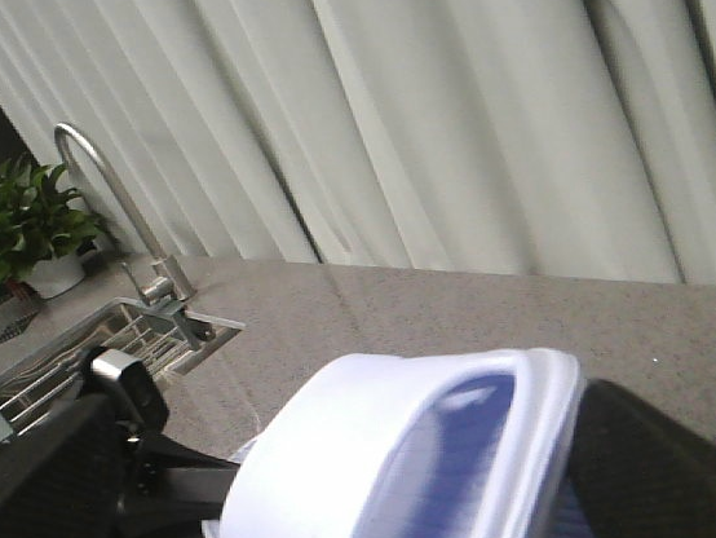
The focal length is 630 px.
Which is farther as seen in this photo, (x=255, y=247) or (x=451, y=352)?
(x=255, y=247)

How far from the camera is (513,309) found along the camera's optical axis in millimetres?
716

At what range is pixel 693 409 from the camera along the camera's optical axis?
494 mm

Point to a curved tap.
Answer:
(111, 185)

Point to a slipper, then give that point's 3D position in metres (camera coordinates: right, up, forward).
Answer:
(317, 507), at (-0.009, -0.051, 0.137)

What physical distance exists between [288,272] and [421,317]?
0.401 metres

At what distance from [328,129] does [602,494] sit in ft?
2.581

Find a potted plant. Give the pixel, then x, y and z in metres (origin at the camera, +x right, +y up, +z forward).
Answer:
(12, 224), at (-0.852, 0.110, 1.557)

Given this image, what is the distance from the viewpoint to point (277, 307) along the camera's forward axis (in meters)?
1.011

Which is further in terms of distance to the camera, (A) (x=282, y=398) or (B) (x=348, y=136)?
(B) (x=348, y=136)

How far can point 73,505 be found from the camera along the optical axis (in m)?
0.084

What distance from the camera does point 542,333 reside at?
658mm

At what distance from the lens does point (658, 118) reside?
1.852 ft

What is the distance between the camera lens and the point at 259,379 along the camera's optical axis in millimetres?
823

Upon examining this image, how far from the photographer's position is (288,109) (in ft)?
2.786

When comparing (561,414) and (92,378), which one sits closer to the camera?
(561,414)

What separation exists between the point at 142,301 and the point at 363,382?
1.113 metres

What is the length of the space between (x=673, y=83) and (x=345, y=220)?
49.9cm

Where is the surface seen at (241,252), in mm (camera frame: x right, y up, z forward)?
(-238, 33, 1282)

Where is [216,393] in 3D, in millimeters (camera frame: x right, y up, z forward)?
(-188, -165, 840)
